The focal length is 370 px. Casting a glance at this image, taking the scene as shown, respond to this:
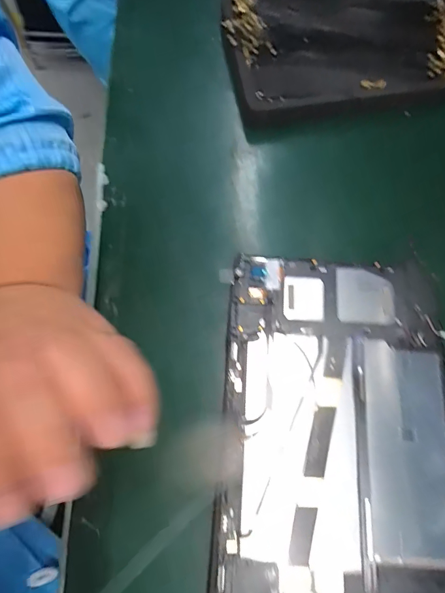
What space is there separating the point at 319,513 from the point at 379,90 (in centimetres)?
36.1

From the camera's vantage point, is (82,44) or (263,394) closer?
(263,394)

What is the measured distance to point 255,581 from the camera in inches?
8.16

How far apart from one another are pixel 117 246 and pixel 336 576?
0.279 meters

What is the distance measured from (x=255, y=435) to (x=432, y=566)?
0.420ft

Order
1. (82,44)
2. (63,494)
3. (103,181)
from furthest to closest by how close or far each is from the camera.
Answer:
(82,44), (103,181), (63,494)

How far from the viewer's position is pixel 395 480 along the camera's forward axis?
222 millimetres

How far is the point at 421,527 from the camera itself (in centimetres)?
21.3

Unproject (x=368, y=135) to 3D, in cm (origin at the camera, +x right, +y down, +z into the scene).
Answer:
(14.9, -16.3, 37.9)

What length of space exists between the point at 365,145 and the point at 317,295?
21.3 cm

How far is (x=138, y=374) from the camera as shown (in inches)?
5.70

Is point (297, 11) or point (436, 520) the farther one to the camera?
point (297, 11)

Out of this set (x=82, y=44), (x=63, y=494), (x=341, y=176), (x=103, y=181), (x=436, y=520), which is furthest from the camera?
(x=82, y=44)

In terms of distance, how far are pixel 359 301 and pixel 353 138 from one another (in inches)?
8.01

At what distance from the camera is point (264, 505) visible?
22.2cm

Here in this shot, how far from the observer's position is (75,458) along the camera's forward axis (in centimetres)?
12.1

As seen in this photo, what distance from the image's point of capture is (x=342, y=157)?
1.299 feet

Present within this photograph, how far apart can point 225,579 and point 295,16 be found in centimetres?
46.1

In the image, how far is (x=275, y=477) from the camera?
0.227 m

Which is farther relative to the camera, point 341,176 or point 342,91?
point 341,176

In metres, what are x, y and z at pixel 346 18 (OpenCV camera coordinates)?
(0.120, -0.266, 0.364)

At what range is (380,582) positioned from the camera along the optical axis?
0.203 metres

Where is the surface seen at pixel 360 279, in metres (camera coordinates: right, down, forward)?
(0.102, -0.012, 0.270)
